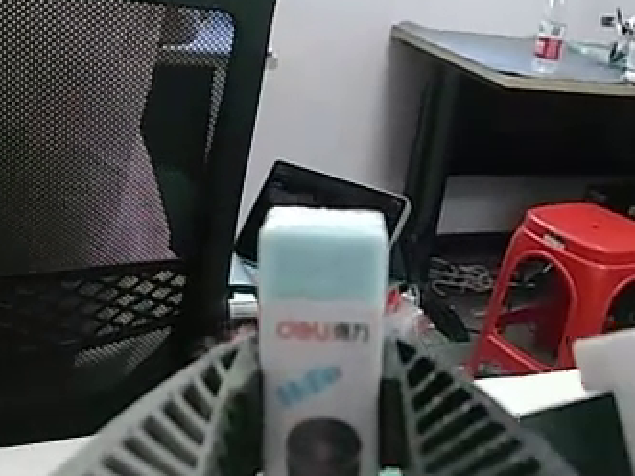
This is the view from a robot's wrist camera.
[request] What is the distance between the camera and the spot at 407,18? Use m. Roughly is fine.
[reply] Estimated at 2.53 m.
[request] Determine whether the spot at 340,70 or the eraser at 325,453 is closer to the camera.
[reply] the eraser at 325,453
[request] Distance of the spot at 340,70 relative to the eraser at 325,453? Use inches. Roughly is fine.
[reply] Just about 96 in.
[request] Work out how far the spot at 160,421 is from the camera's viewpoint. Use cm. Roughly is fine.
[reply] That's 11 cm.
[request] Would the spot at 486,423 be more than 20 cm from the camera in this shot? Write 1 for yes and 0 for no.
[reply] 0
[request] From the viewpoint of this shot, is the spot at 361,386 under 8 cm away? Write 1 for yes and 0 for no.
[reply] 0
